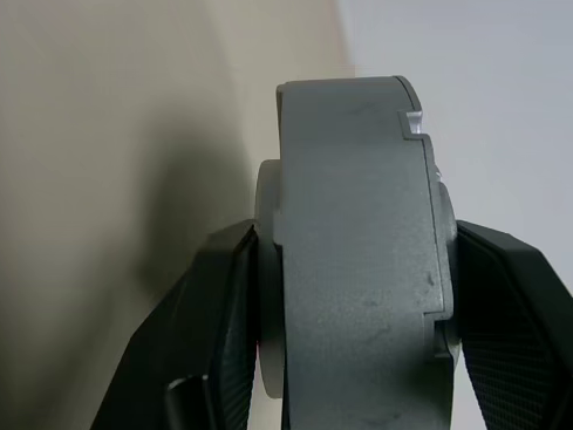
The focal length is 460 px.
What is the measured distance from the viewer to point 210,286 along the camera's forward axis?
0.233 feet

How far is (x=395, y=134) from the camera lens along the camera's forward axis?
0.088 metres

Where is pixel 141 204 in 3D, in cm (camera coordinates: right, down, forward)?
(-3.6, -0.3, 11.8)

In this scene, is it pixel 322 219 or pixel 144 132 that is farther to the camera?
pixel 144 132

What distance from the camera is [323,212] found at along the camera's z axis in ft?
0.264

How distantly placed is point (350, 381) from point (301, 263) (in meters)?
0.022

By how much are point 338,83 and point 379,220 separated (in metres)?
0.037

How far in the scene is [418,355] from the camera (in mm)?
77

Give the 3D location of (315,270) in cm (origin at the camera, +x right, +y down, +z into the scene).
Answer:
(0.5, 0.9, 7.7)

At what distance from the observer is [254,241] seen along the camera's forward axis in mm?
87

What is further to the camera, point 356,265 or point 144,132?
point 144,132

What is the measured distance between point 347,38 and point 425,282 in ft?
1.700

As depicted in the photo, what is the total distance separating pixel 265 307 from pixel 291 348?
1.1cm

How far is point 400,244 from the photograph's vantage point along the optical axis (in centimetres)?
7.9

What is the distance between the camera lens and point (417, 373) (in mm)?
77

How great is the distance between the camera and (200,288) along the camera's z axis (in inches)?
2.78

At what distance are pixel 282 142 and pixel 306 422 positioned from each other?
1.97 inches

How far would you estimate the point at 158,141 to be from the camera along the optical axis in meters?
0.129

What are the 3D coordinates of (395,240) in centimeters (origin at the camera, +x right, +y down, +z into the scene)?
(1.9, 0.4, 7.9)

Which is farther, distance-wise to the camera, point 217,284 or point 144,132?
point 144,132

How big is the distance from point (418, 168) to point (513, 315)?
0.030 m
